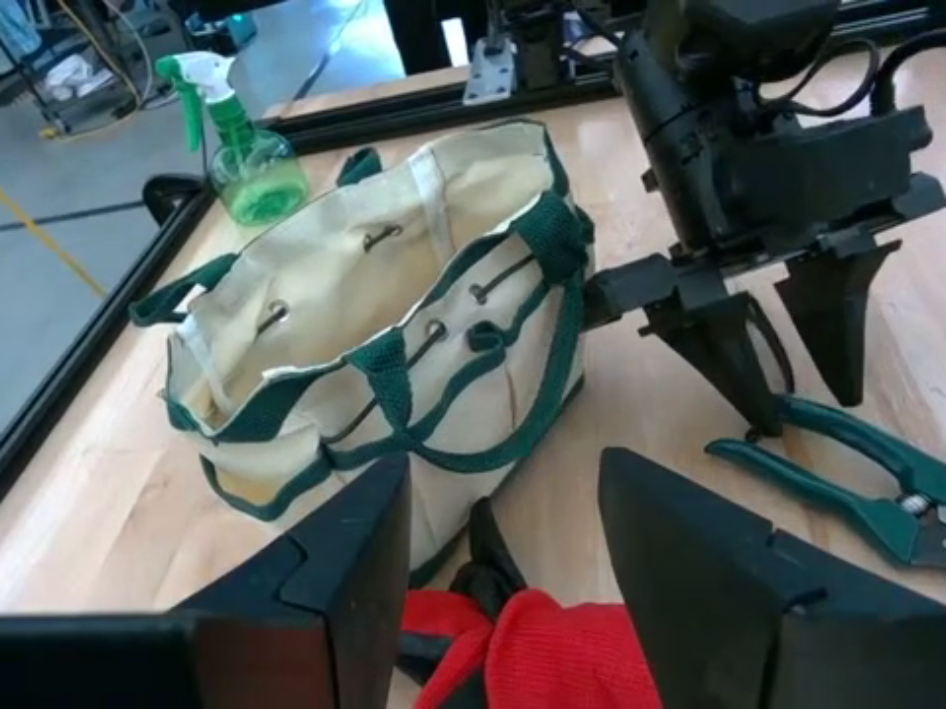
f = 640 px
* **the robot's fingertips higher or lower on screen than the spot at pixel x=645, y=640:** higher
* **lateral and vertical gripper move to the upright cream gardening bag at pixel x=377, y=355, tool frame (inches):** left by 1.3 and down by 0.8
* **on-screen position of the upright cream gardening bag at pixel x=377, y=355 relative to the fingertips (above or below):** above
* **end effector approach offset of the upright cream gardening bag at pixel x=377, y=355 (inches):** 4.6
